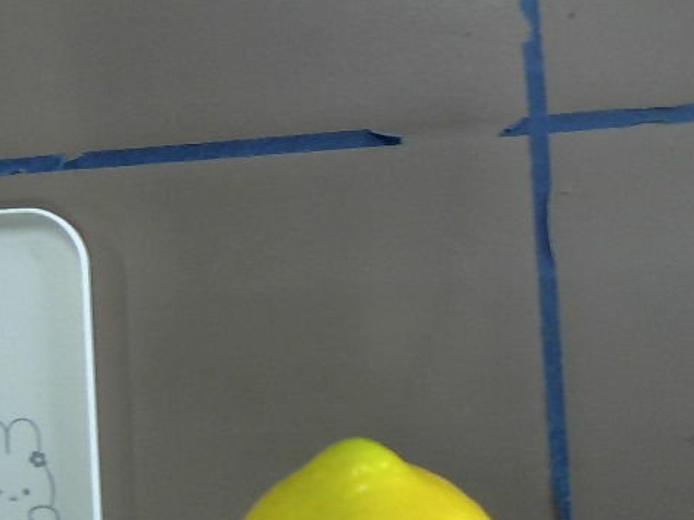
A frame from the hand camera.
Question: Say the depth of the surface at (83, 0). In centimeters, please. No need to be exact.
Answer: Roughly 39cm from the viewpoint.

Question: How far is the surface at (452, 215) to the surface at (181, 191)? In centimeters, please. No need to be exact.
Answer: 15cm

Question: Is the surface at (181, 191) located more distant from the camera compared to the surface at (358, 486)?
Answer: yes

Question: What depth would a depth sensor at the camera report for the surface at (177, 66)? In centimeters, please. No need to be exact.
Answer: I'd estimate 39cm.

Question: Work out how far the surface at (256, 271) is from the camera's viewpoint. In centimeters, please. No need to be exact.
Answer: It's roughly 39cm from the lens.

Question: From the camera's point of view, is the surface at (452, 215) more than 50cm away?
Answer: no

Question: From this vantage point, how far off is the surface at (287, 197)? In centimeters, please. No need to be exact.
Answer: Roughly 38cm from the viewpoint.

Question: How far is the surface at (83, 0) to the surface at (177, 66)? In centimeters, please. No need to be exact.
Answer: Just about 7cm.

